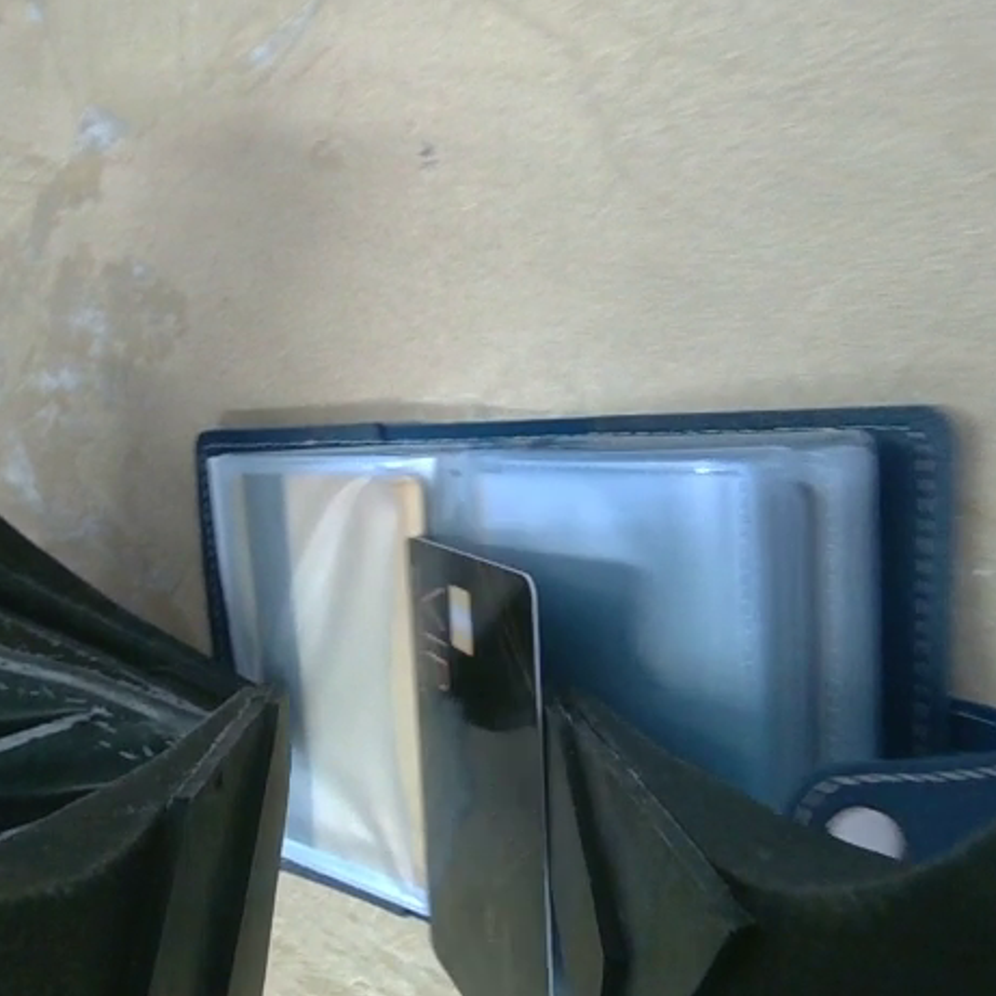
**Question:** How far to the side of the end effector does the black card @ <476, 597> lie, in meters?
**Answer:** 0.011 m to the right

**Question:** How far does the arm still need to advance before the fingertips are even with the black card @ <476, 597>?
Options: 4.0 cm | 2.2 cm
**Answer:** 2.2 cm

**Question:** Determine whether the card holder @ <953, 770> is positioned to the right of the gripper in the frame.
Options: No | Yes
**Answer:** Yes

